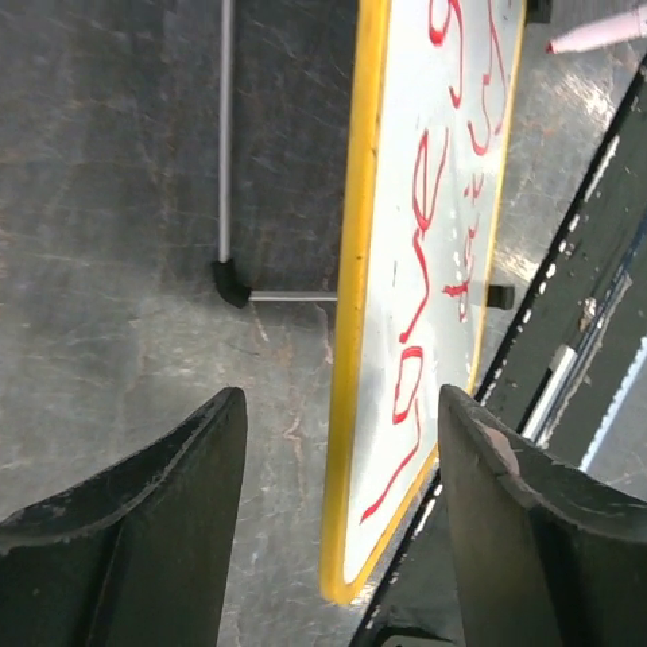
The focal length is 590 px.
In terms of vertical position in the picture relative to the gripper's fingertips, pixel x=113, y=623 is further down.
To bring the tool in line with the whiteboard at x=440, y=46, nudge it right.
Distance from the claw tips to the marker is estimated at 16.2cm.
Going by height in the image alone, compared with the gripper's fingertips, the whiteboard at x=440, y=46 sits higher.
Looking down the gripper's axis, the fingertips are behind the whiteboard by 8.0cm.
